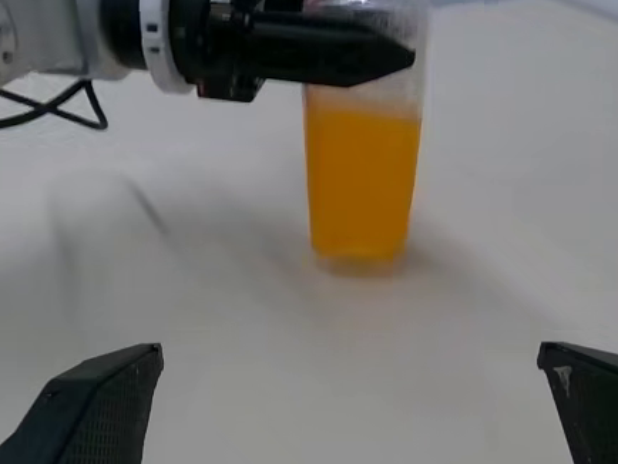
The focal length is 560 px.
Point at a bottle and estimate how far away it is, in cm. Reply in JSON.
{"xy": [363, 130], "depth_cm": 26.7}
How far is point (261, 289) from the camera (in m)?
0.31
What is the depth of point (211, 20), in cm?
23.8
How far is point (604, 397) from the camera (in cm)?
8.3
